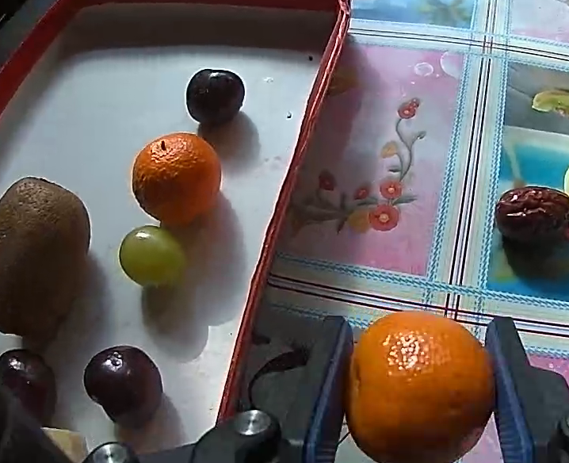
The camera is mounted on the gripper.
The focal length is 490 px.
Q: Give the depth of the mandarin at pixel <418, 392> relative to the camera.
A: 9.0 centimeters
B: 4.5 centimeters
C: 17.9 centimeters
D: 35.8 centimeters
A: A
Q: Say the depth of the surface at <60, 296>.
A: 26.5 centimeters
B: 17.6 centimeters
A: B
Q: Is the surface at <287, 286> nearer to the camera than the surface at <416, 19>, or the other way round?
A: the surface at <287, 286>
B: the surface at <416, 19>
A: A
